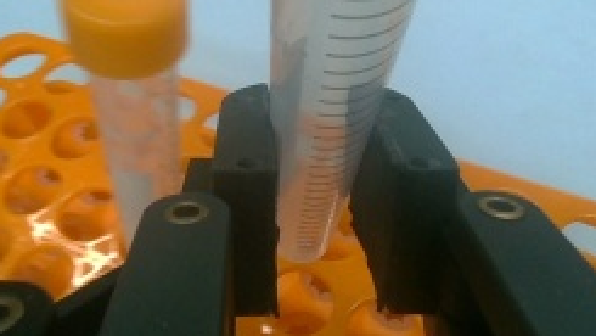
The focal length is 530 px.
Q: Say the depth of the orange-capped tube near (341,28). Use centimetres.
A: 5.9
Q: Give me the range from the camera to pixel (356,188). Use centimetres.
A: 9.6
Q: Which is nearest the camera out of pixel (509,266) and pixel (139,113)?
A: pixel (509,266)
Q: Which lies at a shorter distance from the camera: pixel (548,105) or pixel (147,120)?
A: pixel (147,120)
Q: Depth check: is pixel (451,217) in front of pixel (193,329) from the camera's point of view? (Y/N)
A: N
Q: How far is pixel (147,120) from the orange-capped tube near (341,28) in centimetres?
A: 5.1
